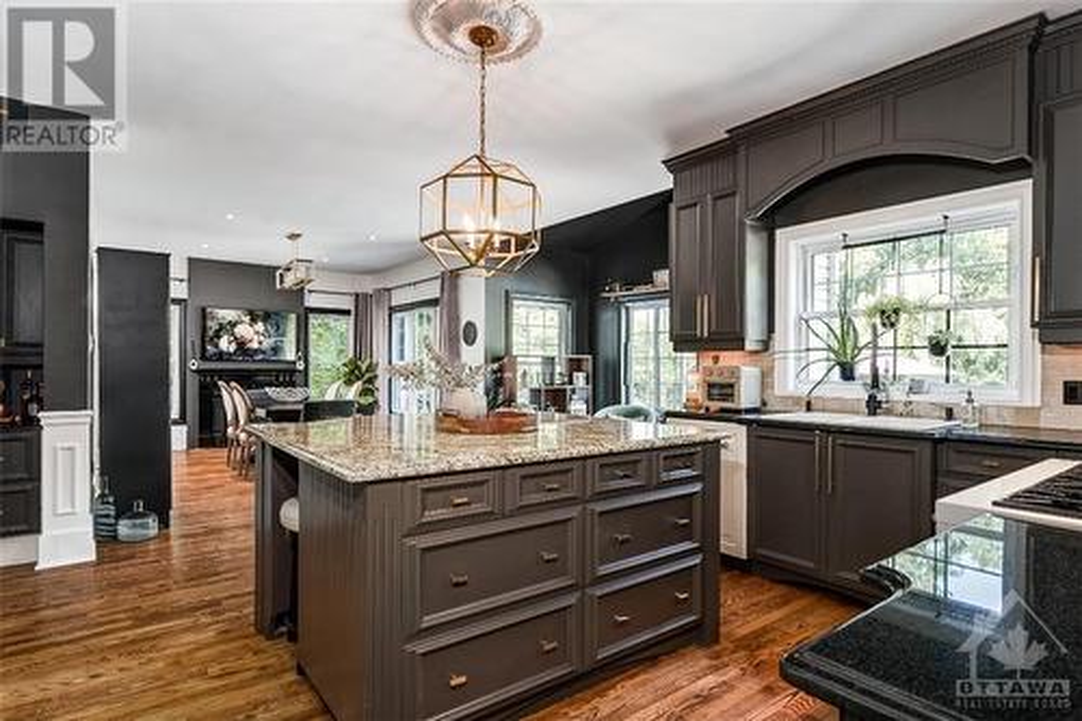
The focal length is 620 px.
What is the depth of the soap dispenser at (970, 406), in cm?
311.1
